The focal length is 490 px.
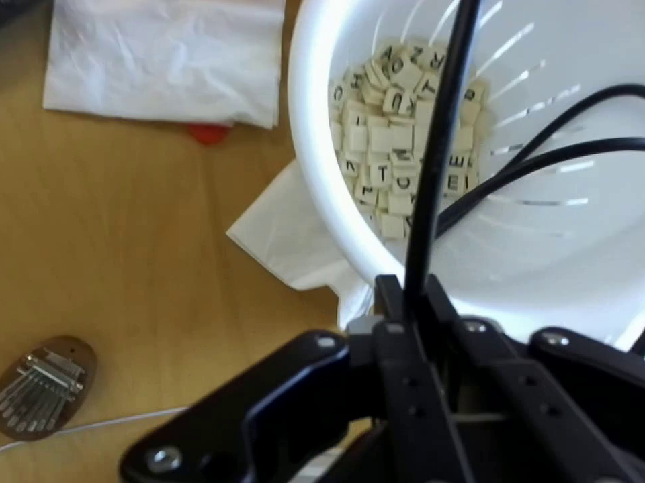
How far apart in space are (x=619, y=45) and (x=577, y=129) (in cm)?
6.2

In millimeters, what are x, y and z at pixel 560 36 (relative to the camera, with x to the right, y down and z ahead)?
(160, -139, 335)

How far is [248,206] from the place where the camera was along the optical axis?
0.39 meters

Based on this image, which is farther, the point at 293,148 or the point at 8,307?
the point at 293,148

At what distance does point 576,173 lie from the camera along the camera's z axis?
364 mm

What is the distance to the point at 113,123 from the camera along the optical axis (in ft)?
1.18

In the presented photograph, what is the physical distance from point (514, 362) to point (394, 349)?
27 mm

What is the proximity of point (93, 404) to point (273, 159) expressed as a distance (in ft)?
0.73

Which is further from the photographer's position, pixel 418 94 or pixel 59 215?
pixel 418 94

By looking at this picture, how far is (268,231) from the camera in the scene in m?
0.39

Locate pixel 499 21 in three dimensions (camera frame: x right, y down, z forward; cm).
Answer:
(12.6, -15.7, 35.4)

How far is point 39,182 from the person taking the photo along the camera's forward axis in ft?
1.13

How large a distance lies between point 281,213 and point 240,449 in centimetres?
31.0

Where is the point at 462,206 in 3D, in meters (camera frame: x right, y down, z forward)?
(0.114, -0.029, 0.402)

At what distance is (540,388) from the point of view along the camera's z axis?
3.73 inches

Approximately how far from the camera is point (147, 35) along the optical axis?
36.4 centimetres

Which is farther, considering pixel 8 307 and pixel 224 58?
pixel 224 58

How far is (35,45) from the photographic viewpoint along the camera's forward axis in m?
0.35

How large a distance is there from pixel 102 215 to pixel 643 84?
1.224 ft

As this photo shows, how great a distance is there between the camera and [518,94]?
0.39 metres

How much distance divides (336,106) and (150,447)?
31.5cm
